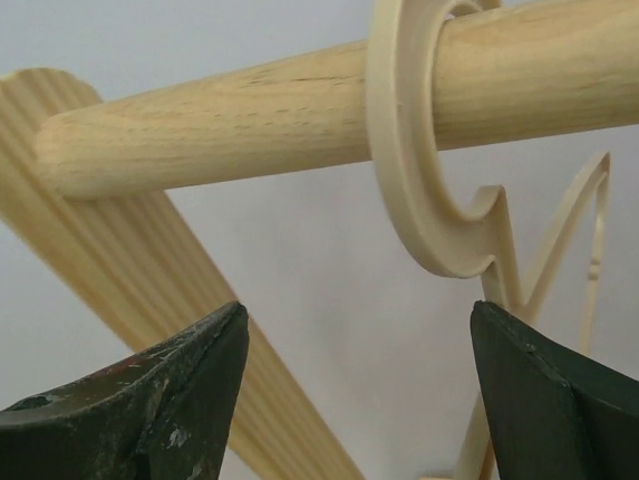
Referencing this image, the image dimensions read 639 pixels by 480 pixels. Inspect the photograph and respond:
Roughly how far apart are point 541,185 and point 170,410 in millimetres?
379

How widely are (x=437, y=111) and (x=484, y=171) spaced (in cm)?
30.3

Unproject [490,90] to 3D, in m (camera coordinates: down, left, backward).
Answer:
(-0.030, -0.034, -0.093)

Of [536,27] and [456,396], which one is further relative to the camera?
[456,396]

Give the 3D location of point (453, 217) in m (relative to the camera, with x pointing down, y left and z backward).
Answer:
(-0.006, -0.033, -0.116)

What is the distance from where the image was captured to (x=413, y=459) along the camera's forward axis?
0.548 m

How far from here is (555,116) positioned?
9.1 cm

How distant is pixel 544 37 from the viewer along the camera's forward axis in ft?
0.285

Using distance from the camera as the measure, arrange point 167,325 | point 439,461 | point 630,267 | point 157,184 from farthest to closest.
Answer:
point 439,461
point 630,267
point 167,325
point 157,184

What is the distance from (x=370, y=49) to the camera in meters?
0.093

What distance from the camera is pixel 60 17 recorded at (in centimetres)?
29.8

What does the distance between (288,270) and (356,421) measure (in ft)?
0.671

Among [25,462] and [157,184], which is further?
[157,184]

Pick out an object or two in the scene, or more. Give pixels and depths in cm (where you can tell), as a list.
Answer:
- beige hanger hook (404,140)
- wooden rail (238,118): 12.0 cm

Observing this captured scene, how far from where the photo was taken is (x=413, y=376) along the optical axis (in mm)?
484

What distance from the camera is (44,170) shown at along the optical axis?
0.152 meters

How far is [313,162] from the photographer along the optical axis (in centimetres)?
11.9

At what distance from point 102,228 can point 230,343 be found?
69 mm
